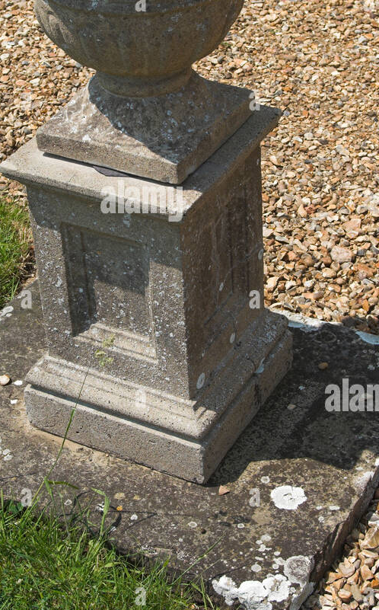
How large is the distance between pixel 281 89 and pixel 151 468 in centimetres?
262

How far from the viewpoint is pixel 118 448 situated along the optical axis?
355cm

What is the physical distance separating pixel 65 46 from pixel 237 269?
1.08 meters

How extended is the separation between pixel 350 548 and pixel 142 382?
887 mm

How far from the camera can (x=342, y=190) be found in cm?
481

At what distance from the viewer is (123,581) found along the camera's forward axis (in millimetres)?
3154

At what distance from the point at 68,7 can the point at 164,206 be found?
2.11ft

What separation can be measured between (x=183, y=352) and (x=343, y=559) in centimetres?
88

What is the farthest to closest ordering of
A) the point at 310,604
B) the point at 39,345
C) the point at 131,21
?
the point at 39,345, the point at 310,604, the point at 131,21

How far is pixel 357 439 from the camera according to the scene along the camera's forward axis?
11.8 feet

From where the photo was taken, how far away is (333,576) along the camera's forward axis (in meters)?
3.34

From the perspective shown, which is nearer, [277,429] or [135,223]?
[135,223]

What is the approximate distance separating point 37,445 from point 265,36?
3125 millimetres

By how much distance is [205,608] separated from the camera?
3208 millimetres

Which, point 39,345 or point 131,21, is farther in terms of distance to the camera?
point 39,345

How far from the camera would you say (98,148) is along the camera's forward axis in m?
3.05

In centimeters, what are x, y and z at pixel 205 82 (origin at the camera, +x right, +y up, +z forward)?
(5, 72, 318)

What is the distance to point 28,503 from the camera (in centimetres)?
341

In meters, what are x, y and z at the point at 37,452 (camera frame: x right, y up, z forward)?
(-0.55, -0.53, 3.60)

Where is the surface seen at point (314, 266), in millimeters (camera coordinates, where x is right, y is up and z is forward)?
(562, 172, 4492)

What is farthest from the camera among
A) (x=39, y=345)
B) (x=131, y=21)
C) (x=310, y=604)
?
(x=39, y=345)

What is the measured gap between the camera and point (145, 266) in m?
3.21
